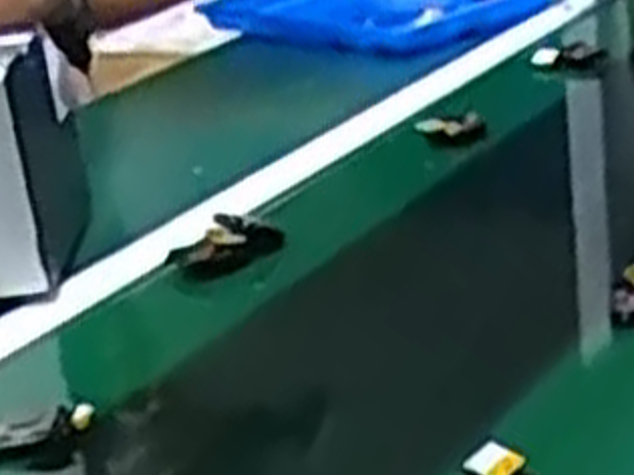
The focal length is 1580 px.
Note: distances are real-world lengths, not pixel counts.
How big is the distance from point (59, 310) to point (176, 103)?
851 millimetres

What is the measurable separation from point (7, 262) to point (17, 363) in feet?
0.206

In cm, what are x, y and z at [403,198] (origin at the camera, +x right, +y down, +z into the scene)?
(6.6, -3.0, 121.3)

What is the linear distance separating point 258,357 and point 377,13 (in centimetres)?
38.7

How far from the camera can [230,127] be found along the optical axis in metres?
1.812

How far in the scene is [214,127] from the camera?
182.4cm

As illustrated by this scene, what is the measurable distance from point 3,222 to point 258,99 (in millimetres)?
831

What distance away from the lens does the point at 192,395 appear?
1491mm

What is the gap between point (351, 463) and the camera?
1.532 metres

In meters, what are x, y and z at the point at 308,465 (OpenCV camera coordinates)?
(-0.008, 0.222, 1.532)

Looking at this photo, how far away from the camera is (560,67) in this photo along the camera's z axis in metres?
1.442

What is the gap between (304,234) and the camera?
117.5 centimetres

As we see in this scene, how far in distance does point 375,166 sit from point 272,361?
36.1cm

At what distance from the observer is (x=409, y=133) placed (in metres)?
1.221

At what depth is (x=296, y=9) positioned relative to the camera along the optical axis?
1.567 metres

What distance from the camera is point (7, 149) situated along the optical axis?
0.974m

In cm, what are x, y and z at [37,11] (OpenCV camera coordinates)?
(-21.5, -17.4, 125.4)
